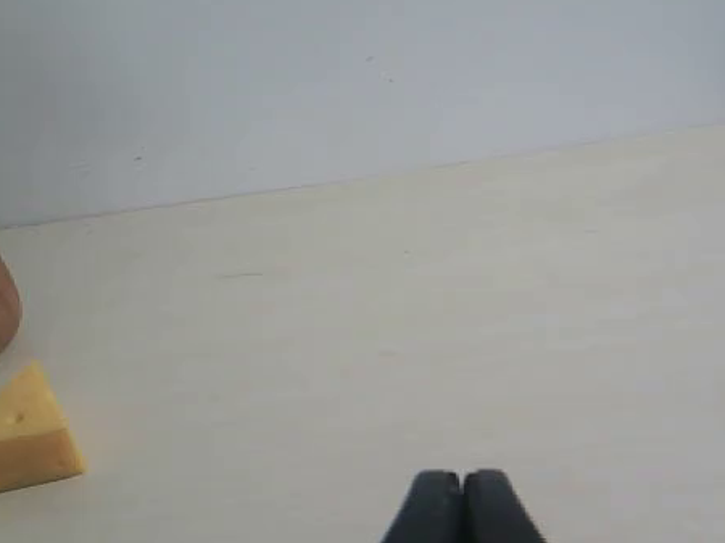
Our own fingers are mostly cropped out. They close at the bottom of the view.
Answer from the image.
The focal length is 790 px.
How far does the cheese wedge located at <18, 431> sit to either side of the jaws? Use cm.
Left 20.2 centimeters.
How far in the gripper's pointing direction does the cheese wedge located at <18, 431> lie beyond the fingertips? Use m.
0.232 meters.
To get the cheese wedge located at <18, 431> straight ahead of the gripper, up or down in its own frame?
Down.
